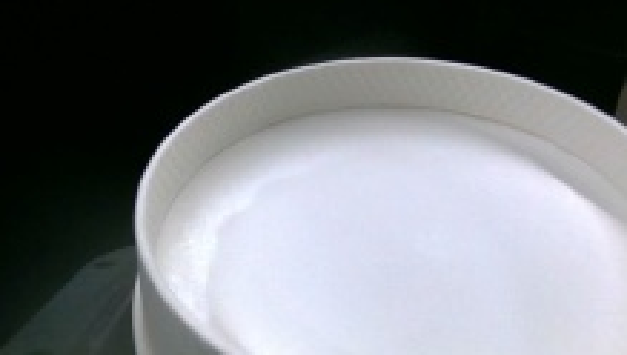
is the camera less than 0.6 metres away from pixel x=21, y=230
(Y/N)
N
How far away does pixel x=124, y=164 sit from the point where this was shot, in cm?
132.2 centimetres
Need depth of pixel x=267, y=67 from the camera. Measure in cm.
136.9 centimetres
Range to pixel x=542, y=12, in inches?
52.5 inches
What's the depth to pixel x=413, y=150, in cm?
9.4 centimetres
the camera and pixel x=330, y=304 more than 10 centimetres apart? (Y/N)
N
